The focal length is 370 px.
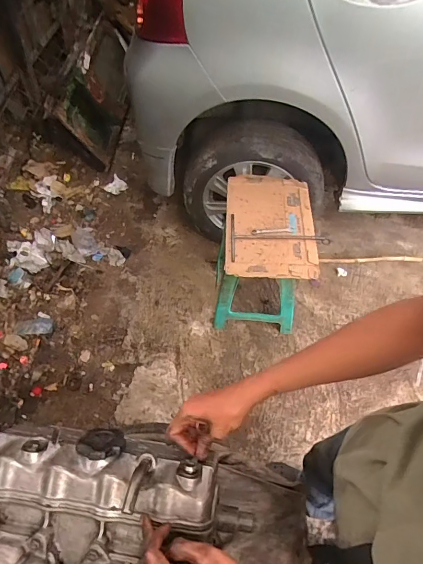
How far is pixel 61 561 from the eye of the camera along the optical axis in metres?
0.453

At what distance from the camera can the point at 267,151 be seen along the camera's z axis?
131.1 centimetres

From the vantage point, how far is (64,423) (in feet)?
4.175

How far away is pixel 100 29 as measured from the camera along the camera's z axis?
6.340ft

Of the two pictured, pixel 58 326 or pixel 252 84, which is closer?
pixel 252 84

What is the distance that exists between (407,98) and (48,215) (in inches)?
59.59

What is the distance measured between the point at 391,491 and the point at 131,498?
279 mm

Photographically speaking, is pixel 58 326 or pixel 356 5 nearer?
pixel 356 5

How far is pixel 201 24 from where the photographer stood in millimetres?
1044

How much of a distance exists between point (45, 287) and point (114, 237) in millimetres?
370

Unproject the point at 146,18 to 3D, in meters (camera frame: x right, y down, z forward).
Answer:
(-0.200, -0.811, 1.135)

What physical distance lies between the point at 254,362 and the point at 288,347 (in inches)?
6.61

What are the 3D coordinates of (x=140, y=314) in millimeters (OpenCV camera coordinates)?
(-293, 133, 1516)

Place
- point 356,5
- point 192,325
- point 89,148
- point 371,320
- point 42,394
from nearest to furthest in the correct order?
1. point 371,320
2. point 356,5
3. point 42,394
4. point 192,325
5. point 89,148

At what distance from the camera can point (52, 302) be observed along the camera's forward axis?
1491 mm

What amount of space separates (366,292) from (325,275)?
0.193 m

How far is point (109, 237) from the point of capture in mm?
1682

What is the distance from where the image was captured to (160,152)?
1337 mm

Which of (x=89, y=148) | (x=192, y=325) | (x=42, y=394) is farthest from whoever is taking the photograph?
(x=89, y=148)

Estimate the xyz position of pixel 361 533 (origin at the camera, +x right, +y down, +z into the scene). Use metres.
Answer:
(0.157, 0.263, 0.385)

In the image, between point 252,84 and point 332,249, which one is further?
point 332,249

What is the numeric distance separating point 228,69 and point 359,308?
1.064 metres

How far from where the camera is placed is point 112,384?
1.368m
